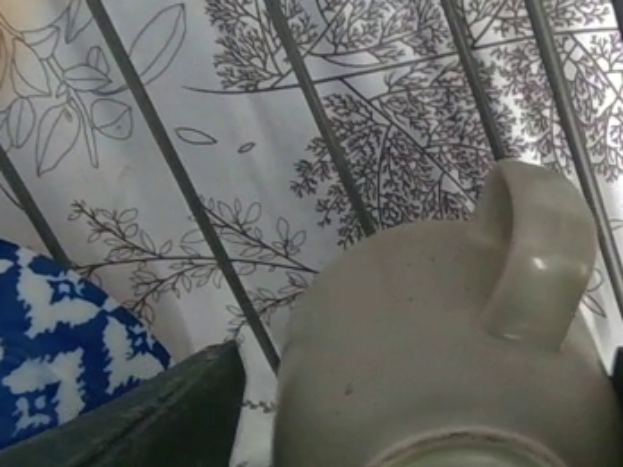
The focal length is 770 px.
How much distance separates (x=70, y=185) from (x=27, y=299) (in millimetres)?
40

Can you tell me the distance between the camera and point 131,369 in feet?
0.51

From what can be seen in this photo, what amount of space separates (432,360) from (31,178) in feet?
0.36

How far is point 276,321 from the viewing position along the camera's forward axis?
19.3 centimetres

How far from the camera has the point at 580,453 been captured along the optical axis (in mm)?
110

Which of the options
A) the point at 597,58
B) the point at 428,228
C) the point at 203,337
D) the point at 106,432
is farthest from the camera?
the point at 203,337

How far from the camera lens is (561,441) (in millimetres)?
109

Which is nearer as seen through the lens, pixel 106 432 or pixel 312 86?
pixel 106 432

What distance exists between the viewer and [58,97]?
6.98 inches

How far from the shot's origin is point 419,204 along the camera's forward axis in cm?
18.1

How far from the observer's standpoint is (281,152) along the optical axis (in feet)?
0.59

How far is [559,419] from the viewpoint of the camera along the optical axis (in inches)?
4.32

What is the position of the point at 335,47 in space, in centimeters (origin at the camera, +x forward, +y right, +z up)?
(17.1, 0.6, 4.0)

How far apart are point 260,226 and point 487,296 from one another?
0.252ft

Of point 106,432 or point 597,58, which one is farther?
point 597,58

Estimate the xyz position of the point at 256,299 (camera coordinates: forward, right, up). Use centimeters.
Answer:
(19.1, -1.2, -1.6)

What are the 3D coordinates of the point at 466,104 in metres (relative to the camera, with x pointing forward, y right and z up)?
(0.173, 0.035, 0.029)

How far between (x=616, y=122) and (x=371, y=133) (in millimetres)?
57

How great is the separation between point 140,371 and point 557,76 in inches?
4.31

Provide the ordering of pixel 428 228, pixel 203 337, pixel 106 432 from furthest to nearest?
pixel 203 337 > pixel 428 228 > pixel 106 432

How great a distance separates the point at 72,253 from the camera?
0.620 ft

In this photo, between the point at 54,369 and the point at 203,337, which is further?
the point at 203,337

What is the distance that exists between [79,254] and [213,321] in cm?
3.4
